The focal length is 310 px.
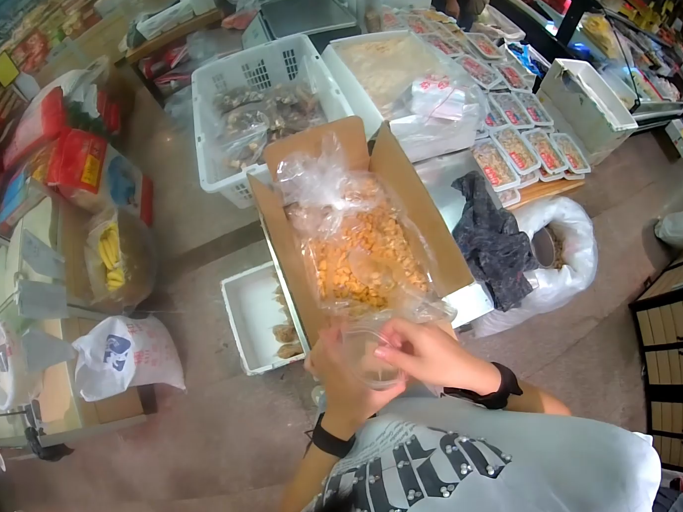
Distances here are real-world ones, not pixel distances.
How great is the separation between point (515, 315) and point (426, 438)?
0.894 meters

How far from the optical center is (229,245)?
1574 mm

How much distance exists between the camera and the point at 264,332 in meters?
1.293

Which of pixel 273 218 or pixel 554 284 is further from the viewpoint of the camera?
pixel 554 284

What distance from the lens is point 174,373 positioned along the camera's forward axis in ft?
3.968

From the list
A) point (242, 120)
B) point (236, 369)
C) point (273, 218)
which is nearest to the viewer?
point (273, 218)

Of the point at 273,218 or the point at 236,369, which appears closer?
the point at 273,218

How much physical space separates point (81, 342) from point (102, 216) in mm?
609

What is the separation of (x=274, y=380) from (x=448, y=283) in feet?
3.596

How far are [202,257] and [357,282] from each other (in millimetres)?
1127

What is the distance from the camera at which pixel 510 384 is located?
11.49 inches

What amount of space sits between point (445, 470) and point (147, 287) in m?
1.389

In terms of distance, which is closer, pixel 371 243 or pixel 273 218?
pixel 273 218

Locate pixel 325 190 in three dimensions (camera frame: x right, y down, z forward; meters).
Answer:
(-0.028, -0.119, 0.549)

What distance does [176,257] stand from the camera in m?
1.463

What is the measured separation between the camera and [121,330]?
39.76 inches

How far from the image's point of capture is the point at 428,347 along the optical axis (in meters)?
0.314

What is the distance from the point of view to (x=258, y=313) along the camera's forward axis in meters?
1.330

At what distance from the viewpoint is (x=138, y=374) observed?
39.86 inches

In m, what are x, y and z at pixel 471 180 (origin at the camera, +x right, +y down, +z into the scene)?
(0.326, -0.192, 0.703)

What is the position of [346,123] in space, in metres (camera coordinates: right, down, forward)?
(0.012, -0.242, 0.522)

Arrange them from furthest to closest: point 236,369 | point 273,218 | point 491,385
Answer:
1. point 236,369
2. point 273,218
3. point 491,385

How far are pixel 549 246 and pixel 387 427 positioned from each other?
33.72 inches
